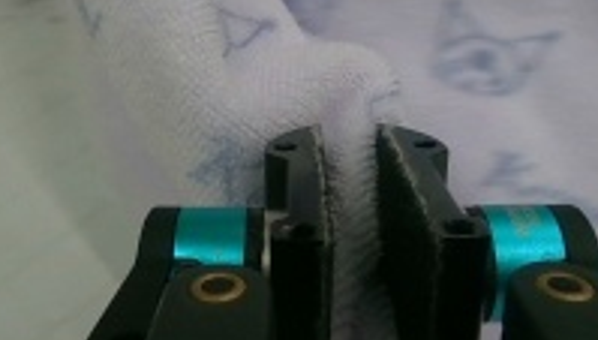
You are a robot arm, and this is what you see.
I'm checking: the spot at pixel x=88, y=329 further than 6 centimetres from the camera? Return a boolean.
true
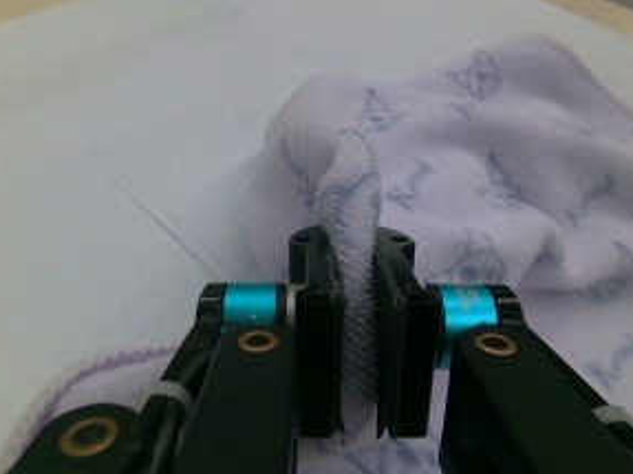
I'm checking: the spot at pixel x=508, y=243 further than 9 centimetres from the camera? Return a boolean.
true
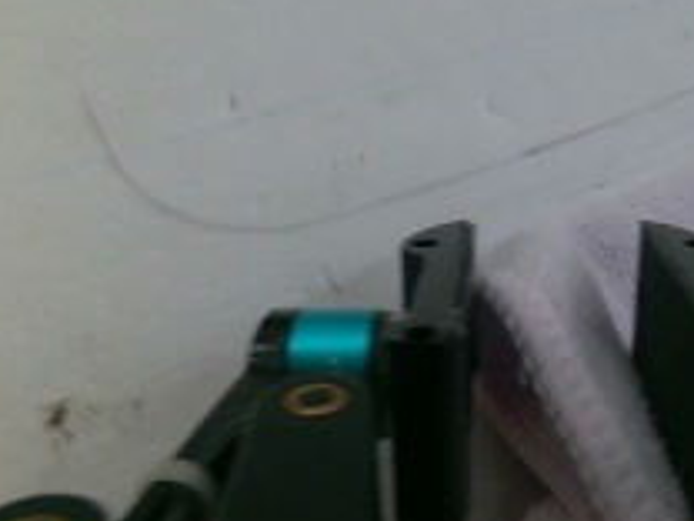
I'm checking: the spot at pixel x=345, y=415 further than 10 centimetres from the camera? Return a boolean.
false
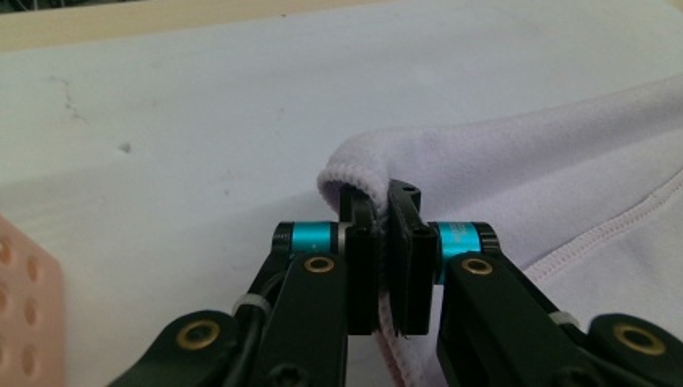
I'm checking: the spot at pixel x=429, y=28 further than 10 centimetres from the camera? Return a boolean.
true
